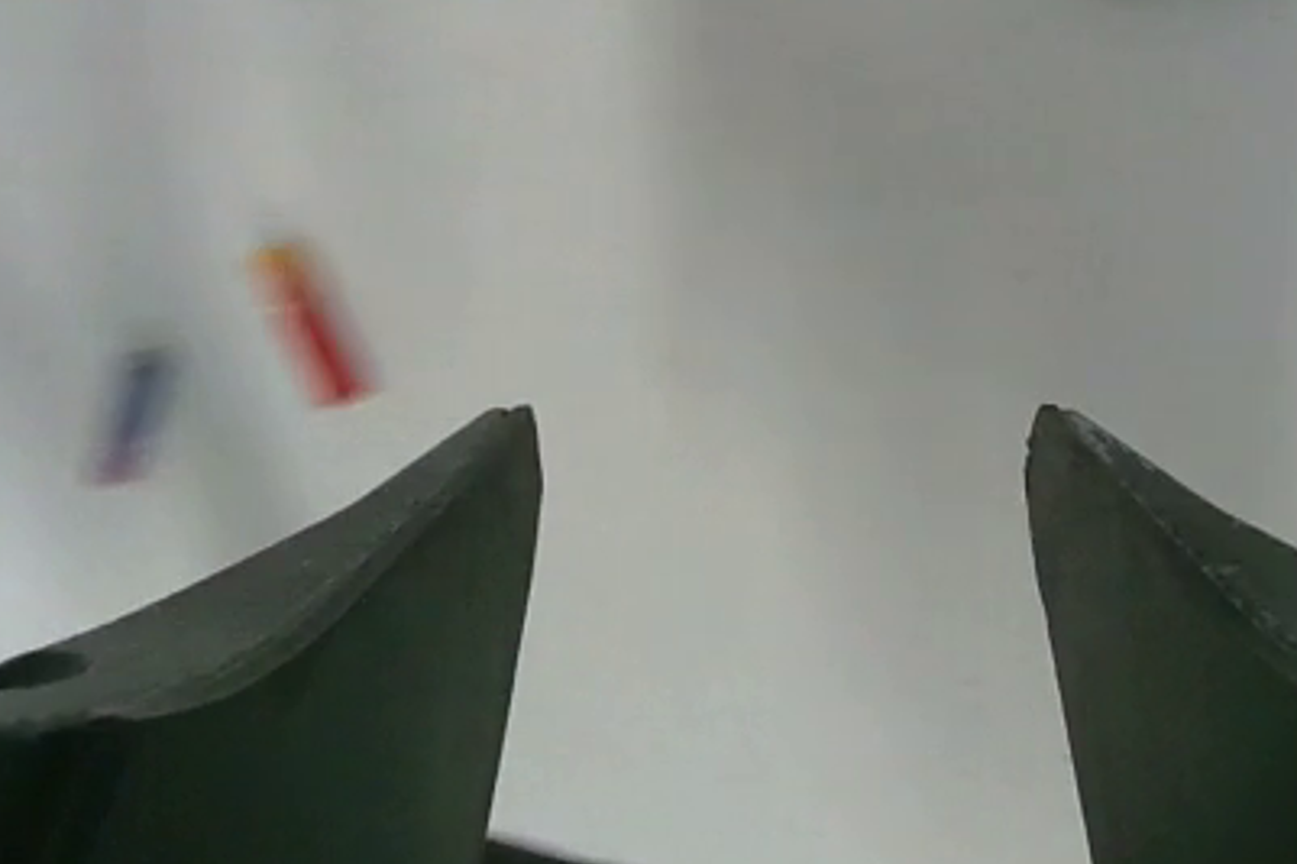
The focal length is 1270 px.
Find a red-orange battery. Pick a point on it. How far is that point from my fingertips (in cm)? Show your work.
Where the fingertips would meet: pixel (780, 438), depth ≈ 14.9 cm
Red-orange battery: pixel (312, 328), depth ≈ 32.0 cm
Ahead = object depth − fingertip depth = 32.0 − 14.9 = 17.1 cm
Right of the fingertips ≈ -12.0 cm
Down from the fingertips ≈ -0.8 cm
Total distance = √(ahead² + right² + down²) = √(17.1² + (-12.0)² + (-0.8)²) = 20.9 cm
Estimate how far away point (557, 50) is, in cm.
27.0
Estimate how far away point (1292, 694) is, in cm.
7.2
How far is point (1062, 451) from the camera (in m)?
0.134
